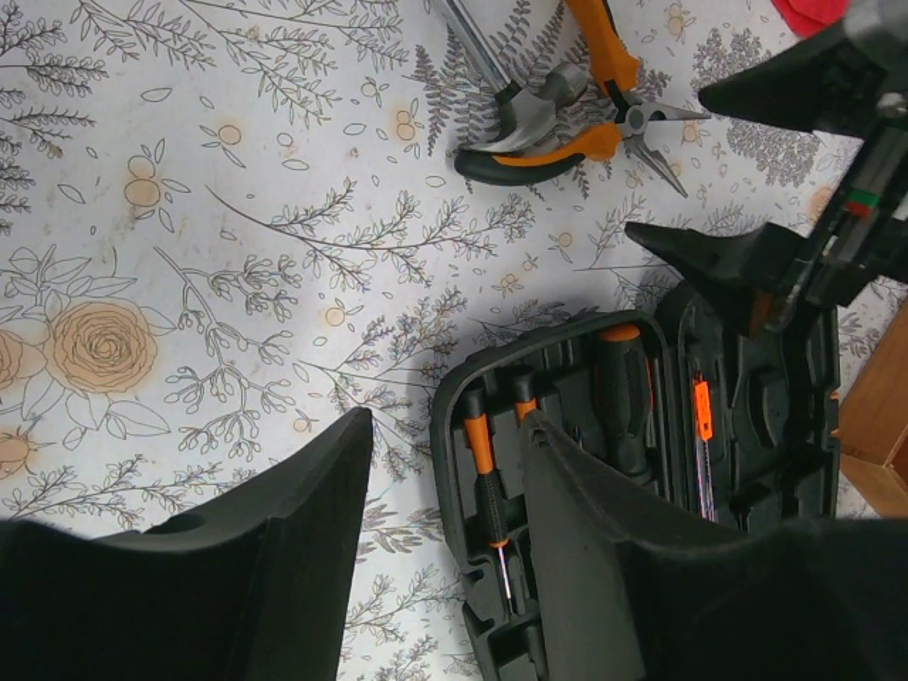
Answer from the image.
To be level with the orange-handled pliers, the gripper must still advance 8 inches.
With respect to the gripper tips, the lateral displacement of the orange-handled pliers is 3 inches to the right.
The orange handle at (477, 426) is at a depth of 11 inches.
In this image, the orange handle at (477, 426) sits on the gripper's right.
